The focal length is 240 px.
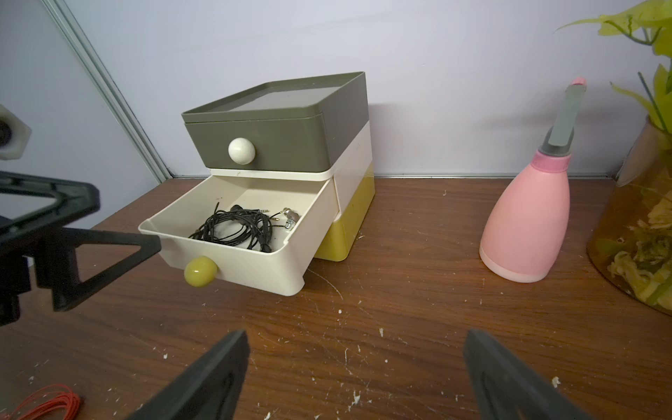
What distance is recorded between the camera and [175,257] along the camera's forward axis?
27.4 cm

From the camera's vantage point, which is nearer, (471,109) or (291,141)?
(291,141)

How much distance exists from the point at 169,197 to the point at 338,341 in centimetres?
63.6

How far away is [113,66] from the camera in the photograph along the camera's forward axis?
1.936 feet

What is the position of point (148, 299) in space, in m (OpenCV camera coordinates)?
(-0.323, 0.133, 0.380)

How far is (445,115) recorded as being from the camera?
1.540 feet

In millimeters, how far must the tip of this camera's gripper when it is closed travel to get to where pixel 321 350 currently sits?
207

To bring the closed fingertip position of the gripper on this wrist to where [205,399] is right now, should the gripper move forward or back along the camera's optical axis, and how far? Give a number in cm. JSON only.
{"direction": "back", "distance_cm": 2.5}

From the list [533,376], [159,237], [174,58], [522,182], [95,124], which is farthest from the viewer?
[95,124]

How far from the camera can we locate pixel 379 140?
20.81 inches

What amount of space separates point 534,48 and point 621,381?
1.430 feet

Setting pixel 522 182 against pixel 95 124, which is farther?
pixel 95 124

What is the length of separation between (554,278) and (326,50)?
510mm

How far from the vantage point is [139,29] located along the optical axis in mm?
523

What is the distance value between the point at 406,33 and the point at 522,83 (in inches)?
8.66

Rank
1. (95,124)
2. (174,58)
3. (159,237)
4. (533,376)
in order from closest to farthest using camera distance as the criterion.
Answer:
(533,376), (159,237), (174,58), (95,124)

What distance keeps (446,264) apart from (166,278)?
472 mm

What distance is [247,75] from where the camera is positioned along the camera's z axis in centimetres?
52.4

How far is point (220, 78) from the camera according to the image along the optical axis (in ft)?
1.779

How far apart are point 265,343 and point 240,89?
51.2 centimetres

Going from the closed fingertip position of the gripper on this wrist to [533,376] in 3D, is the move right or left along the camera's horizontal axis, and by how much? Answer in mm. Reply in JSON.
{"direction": "right", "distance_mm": 52}

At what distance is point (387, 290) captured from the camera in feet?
1.061

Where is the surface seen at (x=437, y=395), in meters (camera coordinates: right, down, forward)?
(0.086, 0.165, 0.225)

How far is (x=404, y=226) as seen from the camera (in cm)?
41.8

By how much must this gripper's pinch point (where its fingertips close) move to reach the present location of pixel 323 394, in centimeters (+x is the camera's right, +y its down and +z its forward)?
(-2.5, 12.3, 14.3)

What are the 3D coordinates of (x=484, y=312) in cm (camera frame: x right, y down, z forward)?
(16.4, 11.3, 28.1)

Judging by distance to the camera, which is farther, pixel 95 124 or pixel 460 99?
pixel 95 124
